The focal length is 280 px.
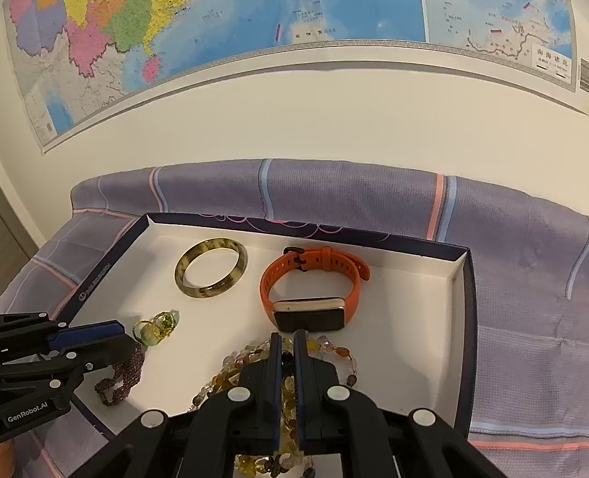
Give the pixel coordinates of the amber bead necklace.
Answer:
(289,416)

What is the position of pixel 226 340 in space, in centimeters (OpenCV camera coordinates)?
(-4.5, 6.7, 17.1)

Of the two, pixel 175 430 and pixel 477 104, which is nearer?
pixel 175 430

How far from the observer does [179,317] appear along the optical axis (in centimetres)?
19.1

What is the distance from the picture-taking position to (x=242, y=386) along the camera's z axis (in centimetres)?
7.9

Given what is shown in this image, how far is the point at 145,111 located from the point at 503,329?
42.4 centimetres

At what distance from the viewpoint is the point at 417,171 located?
0.719 feet

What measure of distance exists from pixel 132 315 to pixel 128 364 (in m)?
0.049

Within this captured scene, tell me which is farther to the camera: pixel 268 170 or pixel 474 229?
pixel 268 170

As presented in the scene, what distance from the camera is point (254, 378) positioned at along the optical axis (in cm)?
8.4

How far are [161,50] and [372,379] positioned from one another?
1.162 feet

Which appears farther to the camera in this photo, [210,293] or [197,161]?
[197,161]

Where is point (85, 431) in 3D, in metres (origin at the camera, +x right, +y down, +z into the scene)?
(-0.155, 0.136, 0.121)

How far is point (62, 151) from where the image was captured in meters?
0.421

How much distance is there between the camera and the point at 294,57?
0.199 meters

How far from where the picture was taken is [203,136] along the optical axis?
0.951ft

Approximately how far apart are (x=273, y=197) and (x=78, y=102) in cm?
38.5

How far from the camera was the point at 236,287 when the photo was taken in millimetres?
204
